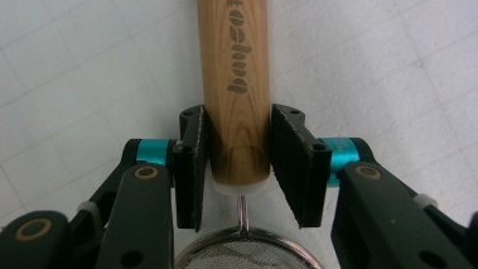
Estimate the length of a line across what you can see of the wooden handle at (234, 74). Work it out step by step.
Real size ≈ 2.0 cm
Edges: (203, 76), (268, 73)
Size in pixels = sqrt((268 - 203)^2 + (76 - 73)^2) = 65 px
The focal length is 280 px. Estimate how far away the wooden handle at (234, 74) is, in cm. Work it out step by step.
Distance = focal length * real size / size in pixels = 280 * 2.0 / 65 = 8.6 cm
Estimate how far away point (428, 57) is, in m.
0.104
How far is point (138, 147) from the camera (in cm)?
7.3
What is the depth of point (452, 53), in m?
0.104
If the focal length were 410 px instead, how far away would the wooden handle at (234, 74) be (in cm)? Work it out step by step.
Distance = focal length * real size / size in pixels = 410 * 2.0 / 65 = 12.6 cm
